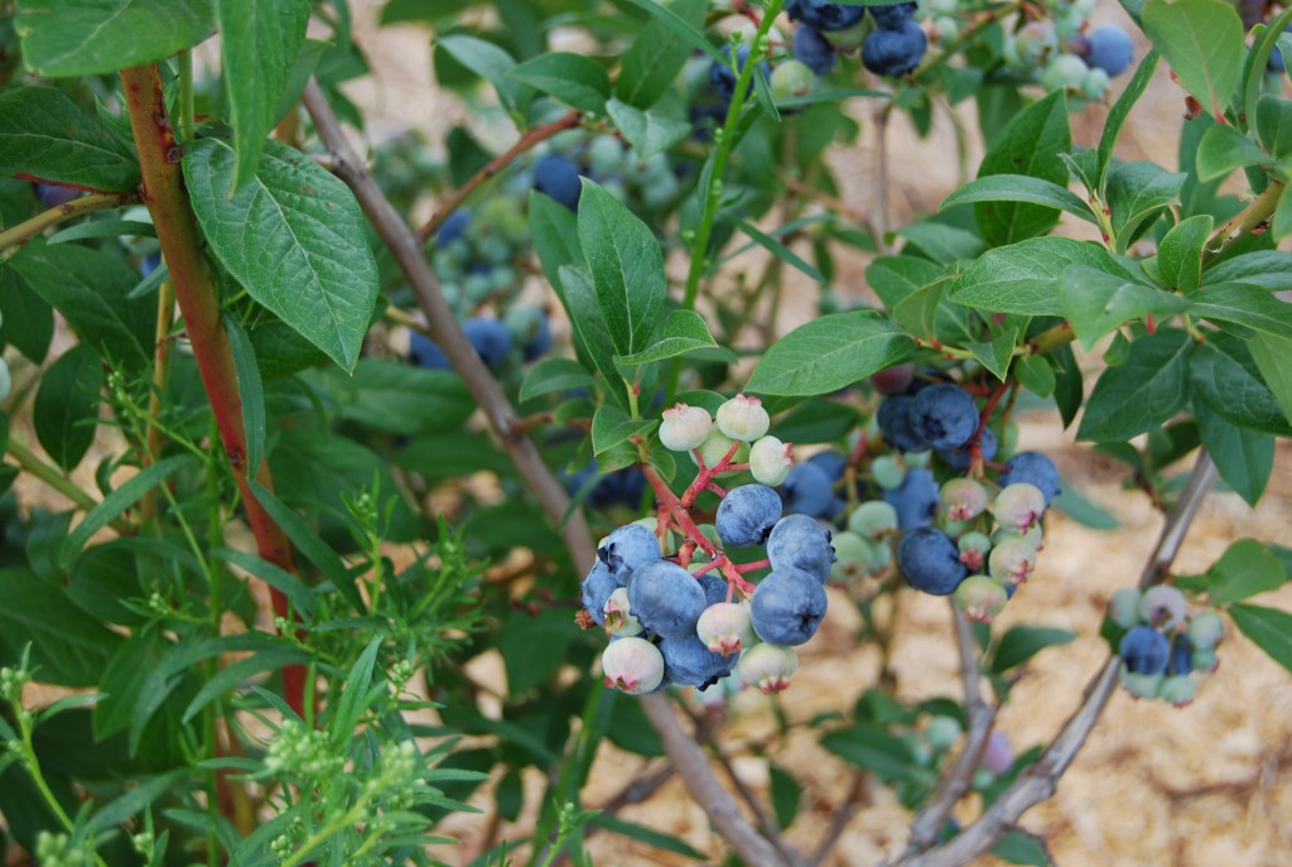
What's the length of the vector from the spot at 308,203 to the green leaf @ 289,240?
0.010 meters

Estimate the camera's range to the green leaf @ 289,240.
0.352 meters

How far would I have to move to get from the blueberry @ 787,606 to the spot at 1225,371 in a straight line?
0.143 meters

the camera and the blueberry @ 787,606 less than 0.72 meters apart? Return a boolean.
true

